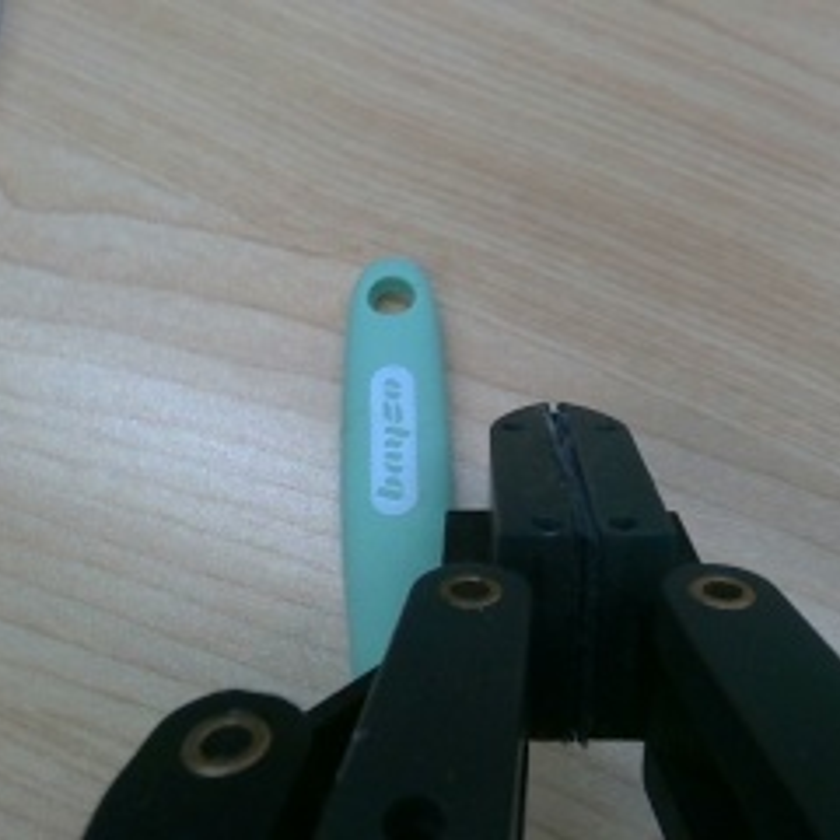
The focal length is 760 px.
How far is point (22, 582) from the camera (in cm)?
11.6
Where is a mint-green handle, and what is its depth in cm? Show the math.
Location: (393, 456)
Edge pixels: (341, 467), (449, 467)
Size in the image = 449 - 341 = 108 px
True size ≈ 1.7 cm
Distance from the camera = focal length · true size / size in the image = 760 · 1.7 / 108 = 12.0 cm
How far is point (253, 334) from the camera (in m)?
0.132
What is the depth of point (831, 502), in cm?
12.5
